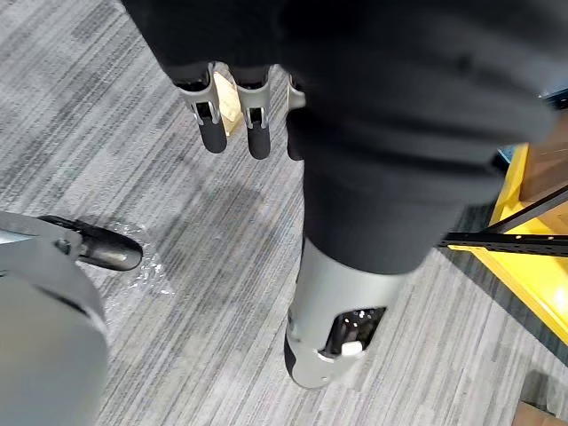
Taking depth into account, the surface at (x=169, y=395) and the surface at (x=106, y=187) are 18 inches apart.
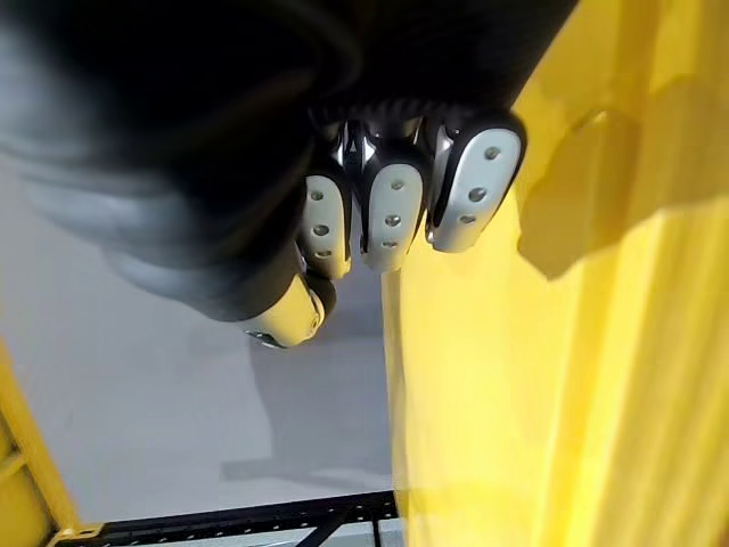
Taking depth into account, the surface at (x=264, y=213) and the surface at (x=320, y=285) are 2 inches apart.
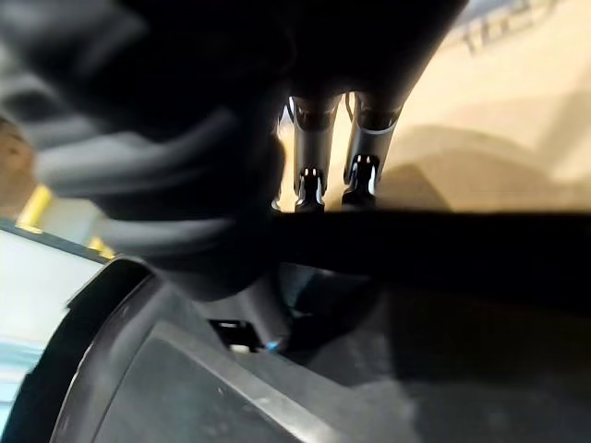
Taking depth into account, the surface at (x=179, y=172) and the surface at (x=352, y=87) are 2 inches apart.
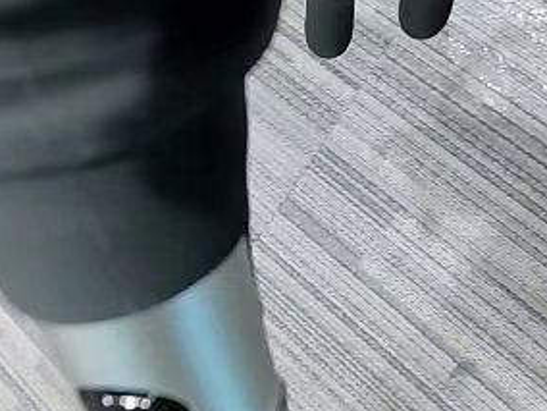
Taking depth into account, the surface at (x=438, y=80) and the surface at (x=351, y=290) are 10 inches apart.
